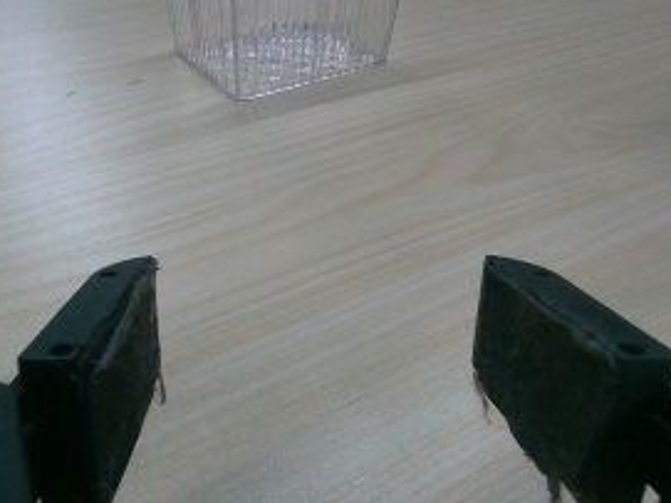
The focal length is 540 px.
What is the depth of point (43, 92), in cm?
26.7
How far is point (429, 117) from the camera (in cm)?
25.8
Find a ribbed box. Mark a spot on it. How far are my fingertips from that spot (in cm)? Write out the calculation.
Where the fingertips would meet: pixel (320, 288), depth ≈ 11.4 cm
Ribbed box: pixel (283, 18), depth ≈ 24.7 cm
Ahead = object depth - fingertip depth = 24.7 - 11.4 = 13.3 cm
Right of the fingertips ≈ -0.6 cm
Down from the fingertips ≈ -11.5 cm
Distance = √(ahead² + right² + down²) = √(13.3² + (-0.6)² + (-11.5)²) = 17.6 cm
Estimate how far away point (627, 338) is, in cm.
6.9
